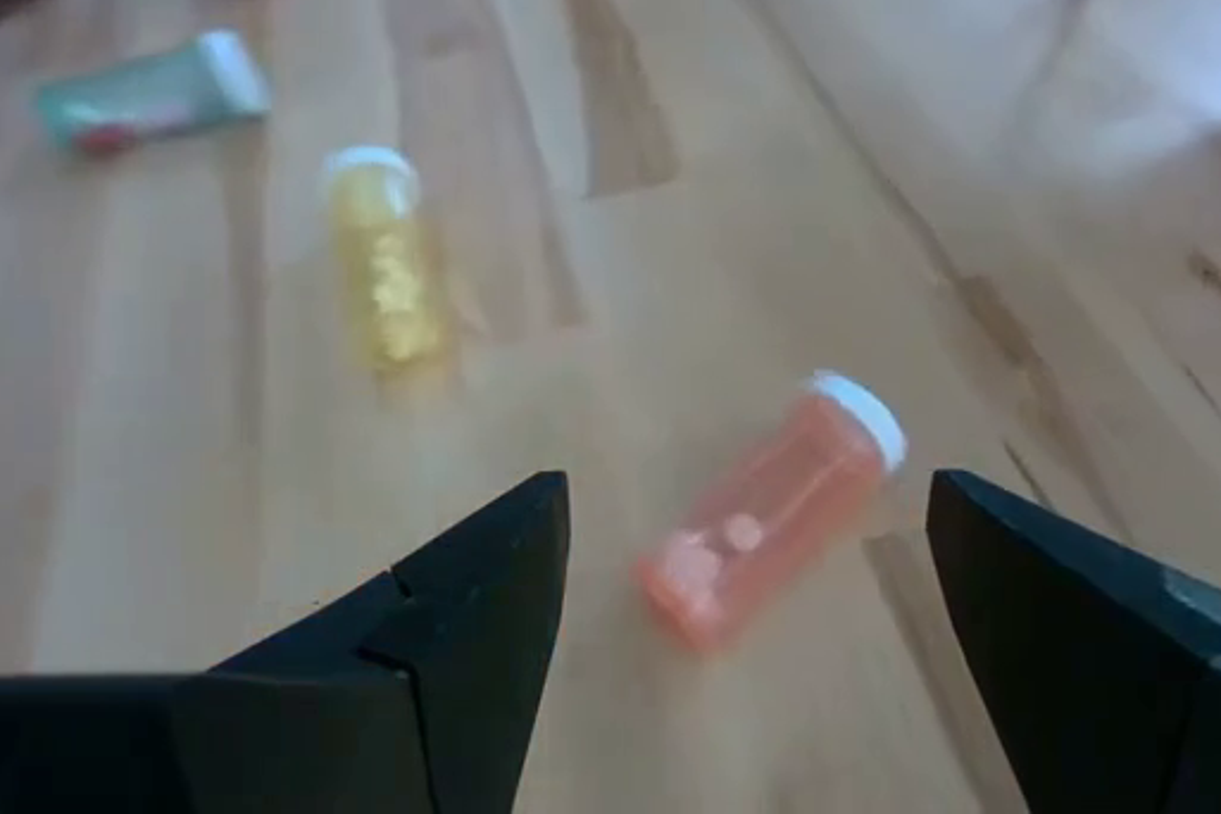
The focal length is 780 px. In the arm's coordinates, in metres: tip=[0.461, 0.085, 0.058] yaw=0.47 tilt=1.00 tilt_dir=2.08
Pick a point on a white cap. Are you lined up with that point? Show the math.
White cap: pixel (877, 422)
Going straight down, the gripper lands at: (763, 646)
Gap right in the image ≈ 0.026 m
Gap up in the image ≈ 0.041 m
Image right, in the arm's axes = (cos(yaw), sin(yaw)) = (cos(0.47), sin(0.47)) = (0.892, 0.453)
Image up, in the arm's axes = (-sin(yaw), cos(yaw)) = (-0.453, 0.892)
Move = gap right × image right + gap up × image up = 0.026 × (0.892, 0.453) + 0.041 × (-0.453, 0.892) = (0.005, 0.048) m
New position = tip + move = (0.461, 0.085) + (0.005, 0.048) = (0.466, 0.133) m
Distance to move = √(0.005² + 0.048²) = 0.048 m
Lined up (within 0.02 m)? 0.048 ≥ 0.02, so no
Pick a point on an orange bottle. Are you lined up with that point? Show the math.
Orange bottle: pixel (781, 503)
Going straight down, the gripper lands at: (763, 646)
Gap right in the image ≈ 0.006 m
Gap up in the image ≈ 0.029 m
Image right, in the arm's axes = (cos(yaw), sin(yaw)) = (cos(0.47), sin(0.47)) = (0.892, 0.453)
Image up, in the arm's axes = (-sin(yaw), cos(yaw)) = (-0.453, 0.892)
Move = gap right × image right + gap up × image up = 0.006 × (0.892, 0.453) + 0.029 × (-0.453, 0.892) = (-0.008, 0.029) m
New position = tip + move = (0.461, 0.085) + (-0.008, 0.029) = (0.453, 0.114) m
Distance to move = √((-0.008)² + 0.029²) = 0.030 m
Lined up (within 0.02 m)? 0.030 ≥ 0.02, so no
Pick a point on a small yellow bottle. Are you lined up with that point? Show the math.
Small yellow bottle: pixel (370, 174)
Going straight down, the gripper lands at: (763, 646)
Gap right in the image ≈ -0.103 m
Gap up in the image ≈ 0.122 m
Image right, in the arm's axes = (cos(yaw), sin(yaw)) = (cos(0.47), sin(0.47)) = (0.892, 0.453)
Image up, in the arm's axes = (-sin(yaw), cos(yaw)) = (-0.453, 0.892)
Move = gap right × image right + gap up × image up = -0.103 × (0.892, 0.453) + 0.122 × (-0.453, 0.892) = (-0.147, 0.062) m
New position = tip + move = (0.461, 0.085) + (-0.147, 0.062) = (0.314, 0.147) m
Distance to move = √((-0.147)² + 0.062²) = 0.160 m
Lined up (within 0.02 m)? 0.160 ≥ 0.02, so no
